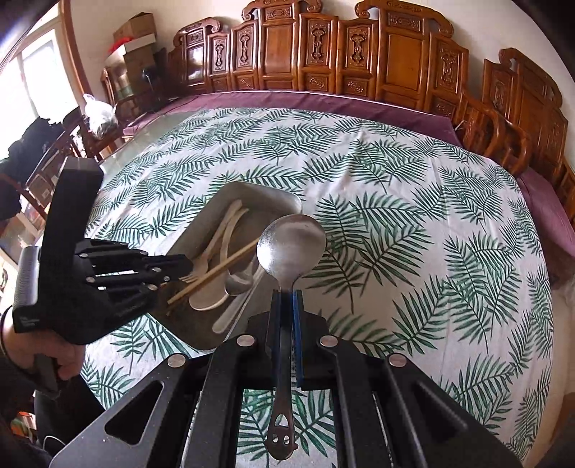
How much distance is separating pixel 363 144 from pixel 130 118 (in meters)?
1.710

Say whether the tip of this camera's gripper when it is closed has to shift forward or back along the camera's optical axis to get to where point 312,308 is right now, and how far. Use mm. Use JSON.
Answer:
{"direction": "forward", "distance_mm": 109}

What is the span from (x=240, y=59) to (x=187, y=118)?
2.703 ft

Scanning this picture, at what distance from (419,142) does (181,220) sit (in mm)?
554

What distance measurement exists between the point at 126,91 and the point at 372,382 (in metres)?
2.150

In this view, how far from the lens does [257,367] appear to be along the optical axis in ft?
0.225

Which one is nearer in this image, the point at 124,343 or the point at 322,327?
the point at 322,327

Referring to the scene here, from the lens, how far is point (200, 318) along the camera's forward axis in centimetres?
23.7

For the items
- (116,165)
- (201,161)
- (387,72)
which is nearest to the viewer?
(201,161)

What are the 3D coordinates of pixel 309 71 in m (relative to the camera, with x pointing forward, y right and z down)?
(0.957, 0.132, -0.952)

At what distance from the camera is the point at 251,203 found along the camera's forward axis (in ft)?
1.042

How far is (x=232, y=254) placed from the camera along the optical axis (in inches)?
11.22

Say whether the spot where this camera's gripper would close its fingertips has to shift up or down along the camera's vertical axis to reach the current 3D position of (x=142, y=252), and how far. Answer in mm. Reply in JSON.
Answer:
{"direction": "up", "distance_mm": 28}

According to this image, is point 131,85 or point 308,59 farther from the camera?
point 131,85

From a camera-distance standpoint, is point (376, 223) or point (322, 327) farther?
point (376, 223)

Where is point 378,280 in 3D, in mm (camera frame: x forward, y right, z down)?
(250, 111, 45)

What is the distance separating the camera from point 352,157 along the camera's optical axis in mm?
396

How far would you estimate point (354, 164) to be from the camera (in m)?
0.386

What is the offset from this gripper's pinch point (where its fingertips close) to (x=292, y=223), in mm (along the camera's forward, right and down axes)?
(20, 3, -49)

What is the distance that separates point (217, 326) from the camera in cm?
22.8

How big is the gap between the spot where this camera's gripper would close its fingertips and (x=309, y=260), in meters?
0.030

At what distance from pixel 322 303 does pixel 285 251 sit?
12.5cm

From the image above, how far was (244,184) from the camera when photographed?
0.966 ft

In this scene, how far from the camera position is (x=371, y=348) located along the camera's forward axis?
204 mm

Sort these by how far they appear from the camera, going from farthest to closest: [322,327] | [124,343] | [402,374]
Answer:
[124,343], [322,327], [402,374]

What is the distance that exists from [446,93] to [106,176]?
1.488 meters

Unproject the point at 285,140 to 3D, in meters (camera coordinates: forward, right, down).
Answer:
(0.458, -0.001, -0.228)
